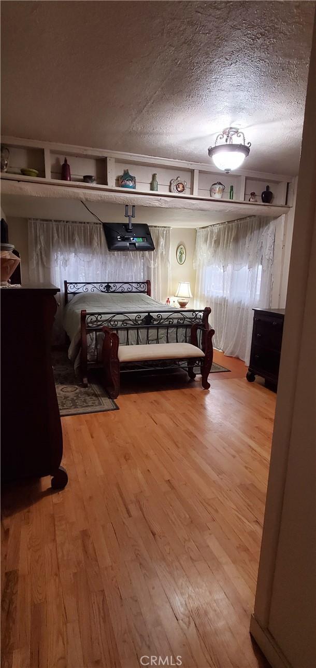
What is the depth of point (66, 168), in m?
3.072
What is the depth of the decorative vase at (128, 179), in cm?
328.3
